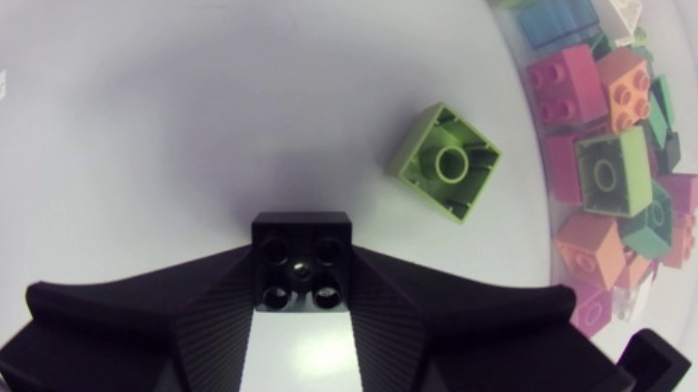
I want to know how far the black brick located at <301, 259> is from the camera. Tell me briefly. I'd say 0.098 m.
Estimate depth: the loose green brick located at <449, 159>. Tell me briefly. It's roughly 0.117 m from the lens.
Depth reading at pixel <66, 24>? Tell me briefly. Estimated at 0.096 m.
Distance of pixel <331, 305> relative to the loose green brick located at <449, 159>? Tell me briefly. Estimated: 0.068 m.
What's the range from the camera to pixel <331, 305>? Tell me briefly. Looks like 0.099 m.
